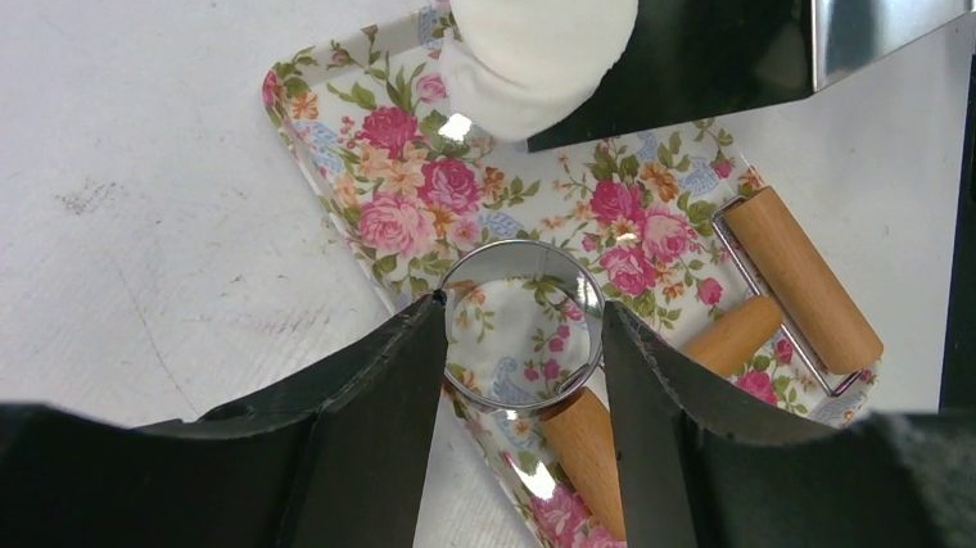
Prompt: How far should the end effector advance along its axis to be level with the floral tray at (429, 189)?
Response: 109 mm.

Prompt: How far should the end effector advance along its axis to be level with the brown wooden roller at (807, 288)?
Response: 86 mm.

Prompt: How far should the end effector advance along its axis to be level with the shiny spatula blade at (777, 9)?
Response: 120 mm.

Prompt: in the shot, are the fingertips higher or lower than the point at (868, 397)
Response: In the shot, the fingertips appear higher than the point at (868, 397).

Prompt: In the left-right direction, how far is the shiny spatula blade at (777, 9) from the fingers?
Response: Close to 93 mm to the right.

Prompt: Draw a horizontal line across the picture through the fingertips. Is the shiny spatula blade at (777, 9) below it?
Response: No.

